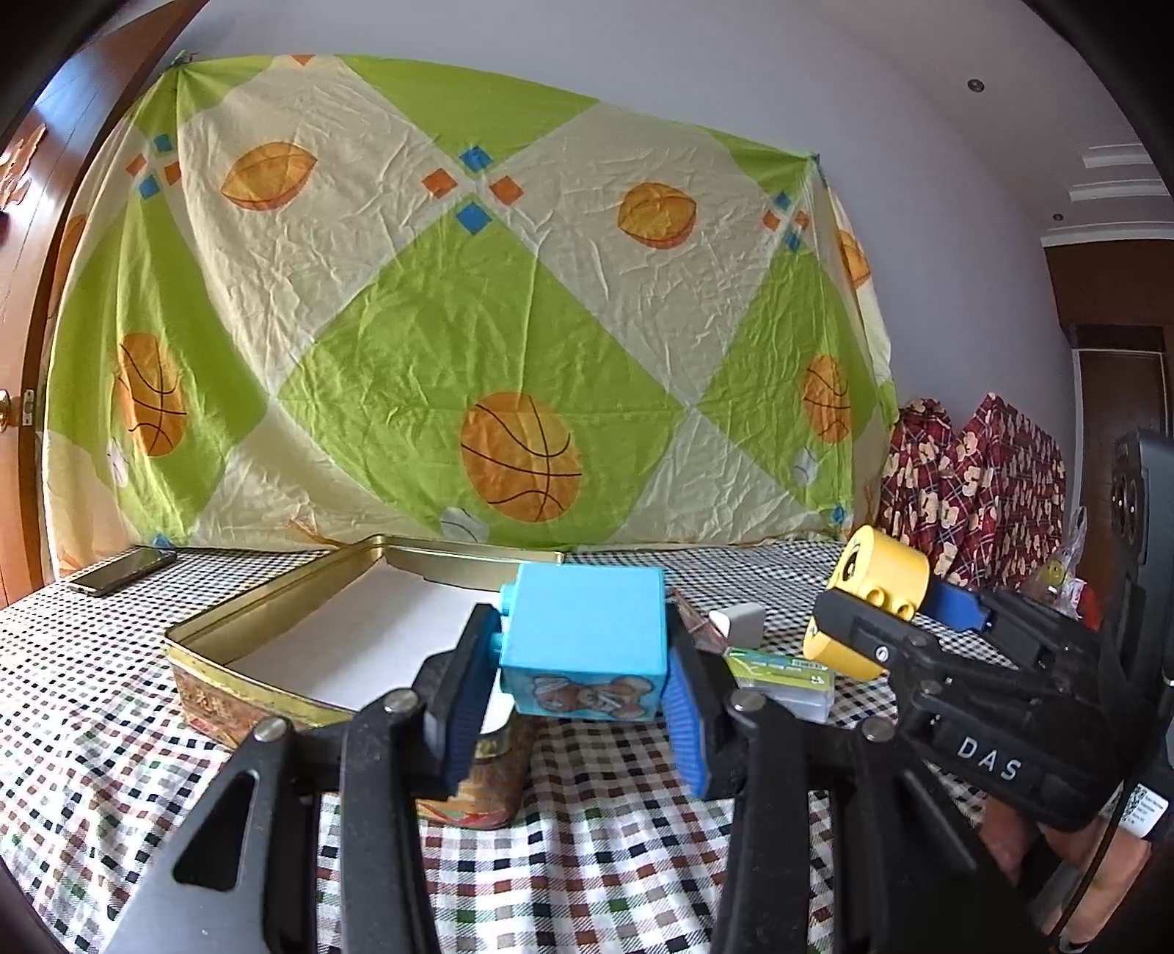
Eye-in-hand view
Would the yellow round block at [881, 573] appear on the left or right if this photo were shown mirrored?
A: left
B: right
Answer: A: left
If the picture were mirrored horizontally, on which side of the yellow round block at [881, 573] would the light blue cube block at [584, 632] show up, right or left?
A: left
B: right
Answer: B: right
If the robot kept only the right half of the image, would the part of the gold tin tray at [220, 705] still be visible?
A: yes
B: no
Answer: B: no
